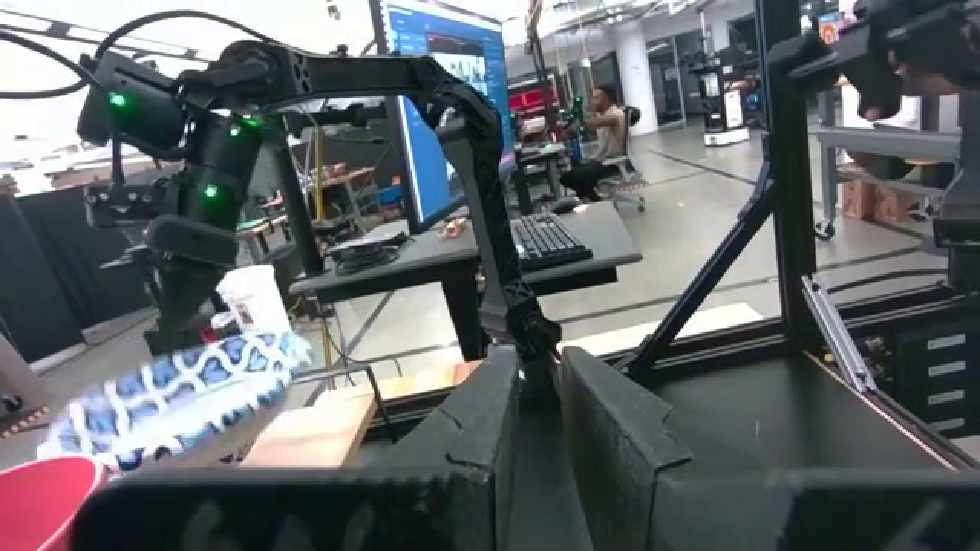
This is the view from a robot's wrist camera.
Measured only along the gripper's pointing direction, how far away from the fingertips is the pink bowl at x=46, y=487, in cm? 11.6 cm.
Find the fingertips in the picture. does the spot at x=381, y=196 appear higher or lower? Higher.
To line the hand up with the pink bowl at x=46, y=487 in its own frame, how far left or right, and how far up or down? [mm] 255 mm to the left / 142 mm down.
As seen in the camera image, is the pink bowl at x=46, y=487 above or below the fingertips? Below.
